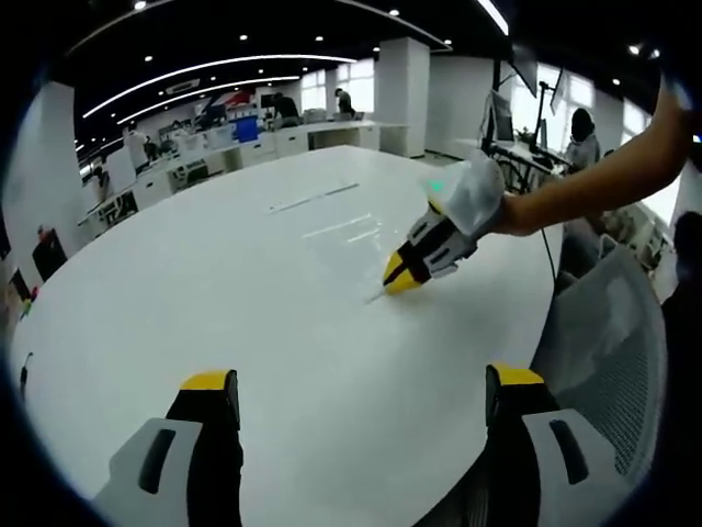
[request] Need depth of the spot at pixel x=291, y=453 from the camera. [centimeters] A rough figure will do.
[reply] 16
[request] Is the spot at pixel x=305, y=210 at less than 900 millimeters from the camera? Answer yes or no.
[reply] Yes.
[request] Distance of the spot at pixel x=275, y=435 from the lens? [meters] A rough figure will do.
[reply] 0.17
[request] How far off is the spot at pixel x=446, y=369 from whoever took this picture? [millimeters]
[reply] 227
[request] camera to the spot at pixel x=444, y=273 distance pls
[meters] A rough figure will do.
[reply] 0.27
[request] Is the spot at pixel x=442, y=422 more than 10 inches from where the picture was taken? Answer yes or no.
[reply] No.
